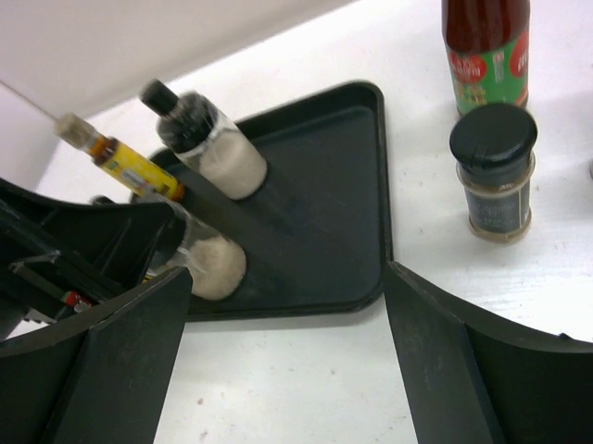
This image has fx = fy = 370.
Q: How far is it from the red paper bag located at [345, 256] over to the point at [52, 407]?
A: The camera can't see the red paper bag from here.
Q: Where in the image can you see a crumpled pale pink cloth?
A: I'd need a view that shows the crumpled pale pink cloth, and this one doesn't.
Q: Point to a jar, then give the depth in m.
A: [494, 176], 0.191 m
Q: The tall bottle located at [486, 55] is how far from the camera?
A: 0.241 m
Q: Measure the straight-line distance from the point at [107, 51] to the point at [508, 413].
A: 0.767 m
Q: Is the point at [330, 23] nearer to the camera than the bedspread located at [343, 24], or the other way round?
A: I can't spot any bedspread.
